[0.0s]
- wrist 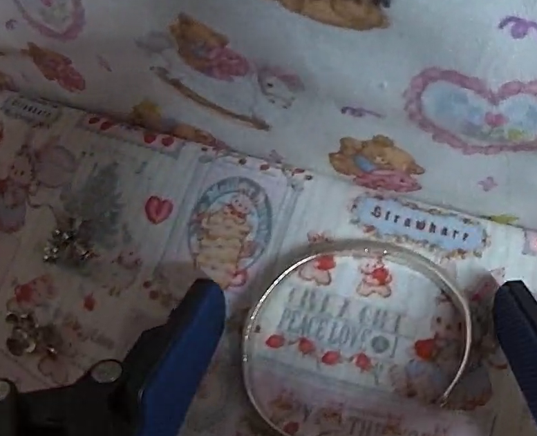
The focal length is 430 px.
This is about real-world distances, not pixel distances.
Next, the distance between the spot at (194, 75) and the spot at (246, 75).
0.8 inches

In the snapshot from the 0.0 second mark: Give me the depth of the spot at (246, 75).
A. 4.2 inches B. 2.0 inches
A.

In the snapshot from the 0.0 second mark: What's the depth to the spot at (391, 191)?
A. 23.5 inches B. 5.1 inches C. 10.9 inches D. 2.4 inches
B.

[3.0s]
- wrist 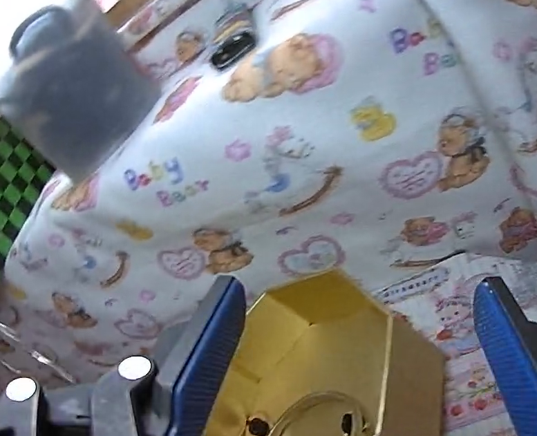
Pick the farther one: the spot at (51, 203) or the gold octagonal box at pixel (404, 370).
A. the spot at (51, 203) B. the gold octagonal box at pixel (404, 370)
A.

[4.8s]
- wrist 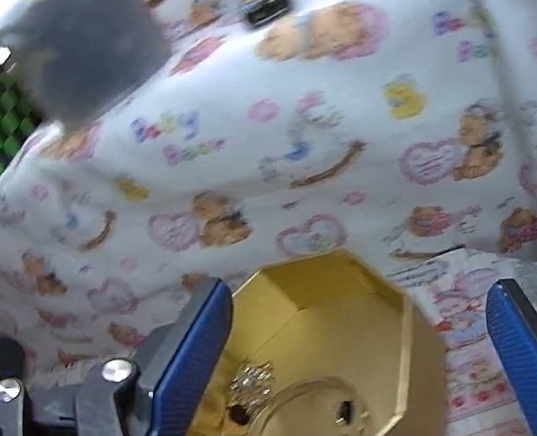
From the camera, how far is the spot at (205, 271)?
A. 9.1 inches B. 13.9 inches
A.

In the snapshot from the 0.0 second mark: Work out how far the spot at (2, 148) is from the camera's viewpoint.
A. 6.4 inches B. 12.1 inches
A.

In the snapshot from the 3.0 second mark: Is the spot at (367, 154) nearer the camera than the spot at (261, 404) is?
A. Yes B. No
A.

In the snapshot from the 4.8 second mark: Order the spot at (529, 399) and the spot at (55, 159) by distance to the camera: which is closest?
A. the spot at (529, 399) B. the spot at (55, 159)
A.

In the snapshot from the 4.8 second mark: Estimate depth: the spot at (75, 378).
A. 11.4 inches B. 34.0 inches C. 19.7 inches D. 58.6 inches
A.

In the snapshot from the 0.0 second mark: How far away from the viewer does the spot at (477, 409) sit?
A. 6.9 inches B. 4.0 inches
B.

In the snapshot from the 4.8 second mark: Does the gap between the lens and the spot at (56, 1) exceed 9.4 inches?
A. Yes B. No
B.

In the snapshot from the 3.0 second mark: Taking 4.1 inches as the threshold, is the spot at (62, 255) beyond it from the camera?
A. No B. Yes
B.

